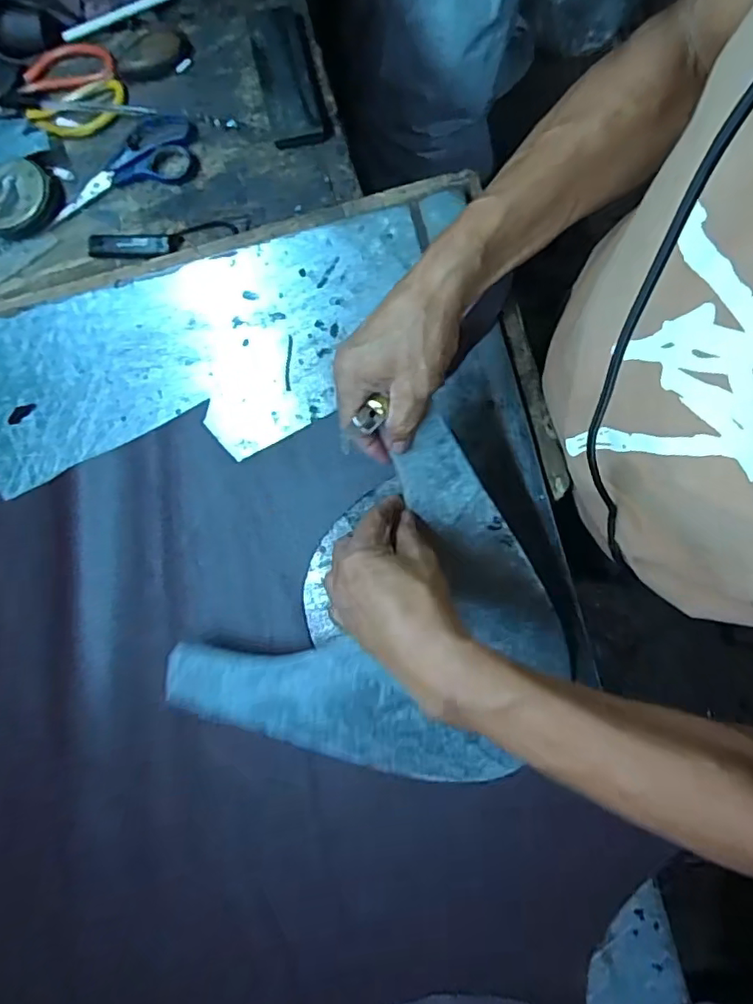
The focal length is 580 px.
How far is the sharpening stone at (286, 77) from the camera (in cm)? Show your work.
Opposite edges: (271, 6), (305, 147)
Real size ≈ 14.6 cm
Apparent size = sqrt((305 - 271)^2 + (147 - 6)^2) = 145 px
Depth = focal length * real size / apparent size = 580 * 14.6 / 145 = 58.4 cm
